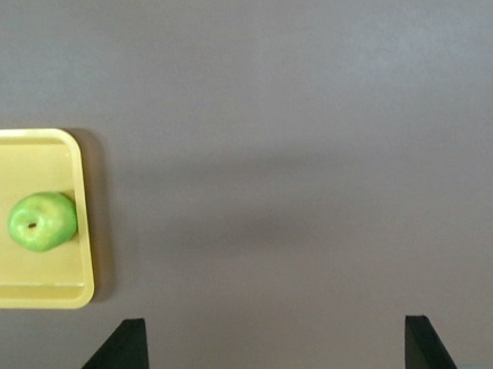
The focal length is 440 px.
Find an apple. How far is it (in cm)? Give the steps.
Position in the image: (42, 221)
Endpoints: (42, 192), (42, 250)
Size in the image = 250 - 192 = 58 px
Actual size ~ 7.8 cm
Distance from the camera = focal length * actual size / size in the image = 440 * 7.8 / 58 = 59.2 cm
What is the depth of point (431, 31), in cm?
56.0
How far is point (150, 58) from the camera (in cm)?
59.4
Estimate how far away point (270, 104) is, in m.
0.59
